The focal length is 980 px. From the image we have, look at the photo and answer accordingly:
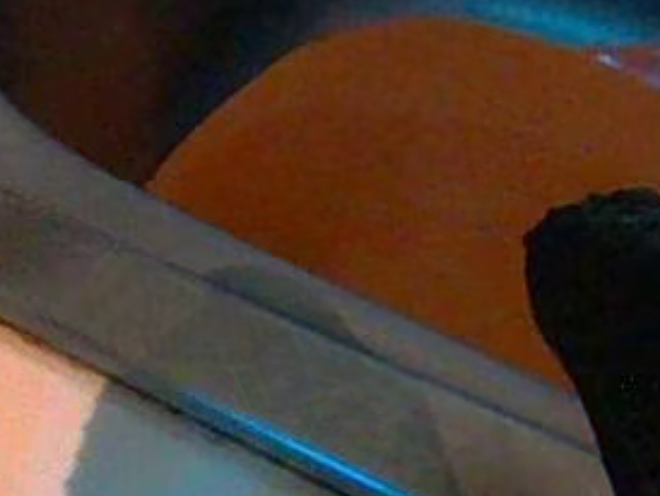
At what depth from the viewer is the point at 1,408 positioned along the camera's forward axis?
119 millimetres

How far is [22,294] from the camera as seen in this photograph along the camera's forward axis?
0.130 meters

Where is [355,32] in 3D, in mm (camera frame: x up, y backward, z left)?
(87, -391, -10)

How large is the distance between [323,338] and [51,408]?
0.118 ft

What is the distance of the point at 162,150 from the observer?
0.361m

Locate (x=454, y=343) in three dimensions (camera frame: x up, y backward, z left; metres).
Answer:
(-0.012, -0.132, -0.015)

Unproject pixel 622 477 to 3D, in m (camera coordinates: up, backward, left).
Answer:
(-0.020, -0.095, -0.025)

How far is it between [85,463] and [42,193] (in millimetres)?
46

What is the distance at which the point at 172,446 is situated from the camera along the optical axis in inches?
4.68

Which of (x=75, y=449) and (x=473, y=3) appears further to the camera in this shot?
(x=473, y=3)

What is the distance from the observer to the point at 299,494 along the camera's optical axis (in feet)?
0.382

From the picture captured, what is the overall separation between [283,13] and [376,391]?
30.8 centimetres

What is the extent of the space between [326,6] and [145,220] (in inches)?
11.87

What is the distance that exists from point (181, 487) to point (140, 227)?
0.134 feet

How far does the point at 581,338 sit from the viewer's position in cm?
9.9

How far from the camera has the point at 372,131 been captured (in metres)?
0.349

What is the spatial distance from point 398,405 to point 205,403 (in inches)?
0.92

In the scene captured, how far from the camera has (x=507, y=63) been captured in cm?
35.9

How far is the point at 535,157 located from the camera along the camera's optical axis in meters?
0.323

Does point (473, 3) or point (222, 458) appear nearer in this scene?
point (222, 458)
